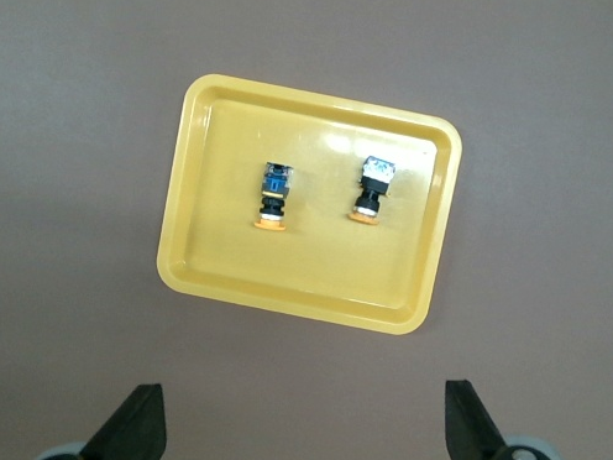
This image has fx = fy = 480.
Q1. At what distance from the camera does the spot at pixel x=66, y=220 appear? Round it. Don't use digits.
A1. sixty-two centimetres

Q2. For the log: distance between the spot at pixel x=410, y=56 and the spot at pixel x=74, y=174? Round it. Don't use digits.
A2. forty-four centimetres

Q3. Find a yellow tray and give the pixel.
A3. x=297, y=283

